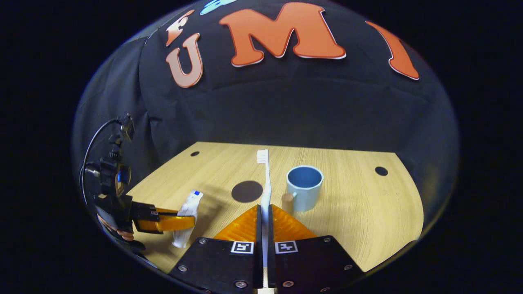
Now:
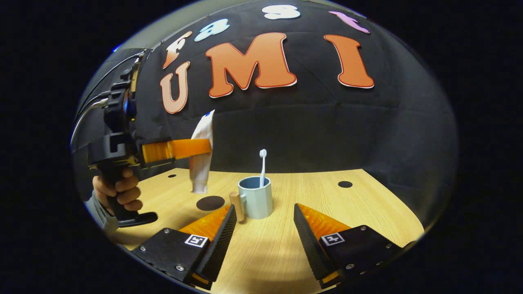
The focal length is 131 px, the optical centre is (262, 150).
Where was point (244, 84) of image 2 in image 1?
[279, 51]
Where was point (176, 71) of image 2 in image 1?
[183, 44]
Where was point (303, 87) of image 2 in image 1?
[352, 64]
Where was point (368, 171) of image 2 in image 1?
[400, 157]
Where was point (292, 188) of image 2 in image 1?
[331, 169]
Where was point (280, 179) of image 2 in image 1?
[317, 156]
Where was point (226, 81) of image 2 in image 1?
[253, 47]
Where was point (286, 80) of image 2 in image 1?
[333, 52]
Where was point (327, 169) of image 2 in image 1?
[364, 148]
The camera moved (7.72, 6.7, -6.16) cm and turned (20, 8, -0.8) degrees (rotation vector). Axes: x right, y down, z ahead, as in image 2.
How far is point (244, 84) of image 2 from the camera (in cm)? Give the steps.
Same point in image 1: (279, 51)
Lens distortion: too large to triangulate
Depth ≈ 44.5 cm
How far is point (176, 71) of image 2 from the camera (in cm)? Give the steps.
Same point in image 1: (183, 44)
Lens distortion: too large to triangulate
Depth ≈ 48.5 cm
